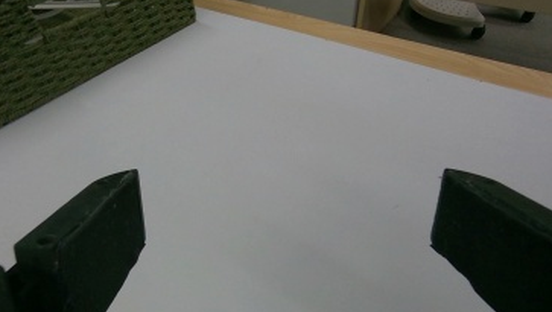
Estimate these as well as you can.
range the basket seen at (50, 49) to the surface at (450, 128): 44.6 cm.
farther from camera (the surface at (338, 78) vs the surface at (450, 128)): The surface at (338, 78).
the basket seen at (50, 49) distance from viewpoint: 37.0 cm.
